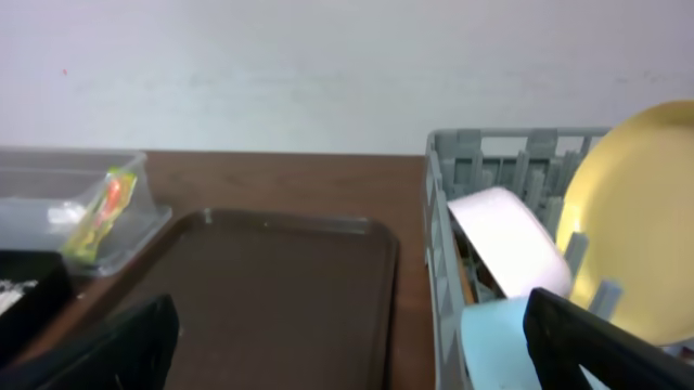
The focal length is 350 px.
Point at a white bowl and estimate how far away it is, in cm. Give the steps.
Pixel: (510, 238)
Endpoints: (484, 263), (542, 226)
Size in the image = √((542 - 484)² + (263 - 226)²) = 69 px
True size ≈ 4.9 cm
Distance from the camera = focal length × true size / size in the image = 350 × 4.9 / 69 = 24.9 cm
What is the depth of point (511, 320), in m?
0.195
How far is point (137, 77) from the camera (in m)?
0.648
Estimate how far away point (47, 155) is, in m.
0.496
